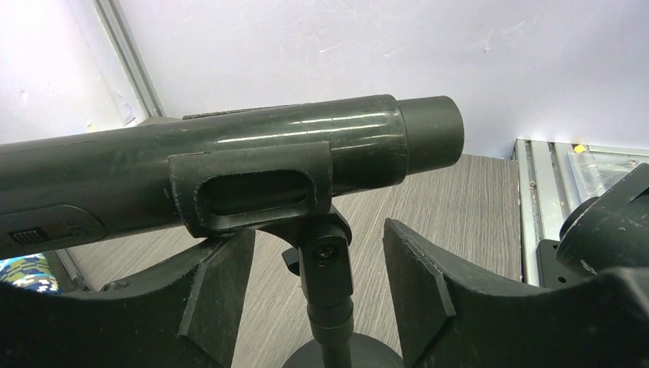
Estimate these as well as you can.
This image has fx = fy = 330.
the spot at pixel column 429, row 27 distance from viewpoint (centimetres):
45.0
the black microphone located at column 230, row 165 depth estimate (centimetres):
8.9
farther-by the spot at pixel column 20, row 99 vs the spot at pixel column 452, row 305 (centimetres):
45.8
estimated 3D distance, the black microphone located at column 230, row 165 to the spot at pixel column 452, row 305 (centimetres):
6.4
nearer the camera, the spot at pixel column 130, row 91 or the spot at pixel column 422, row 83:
spot at pixel column 422, row 83
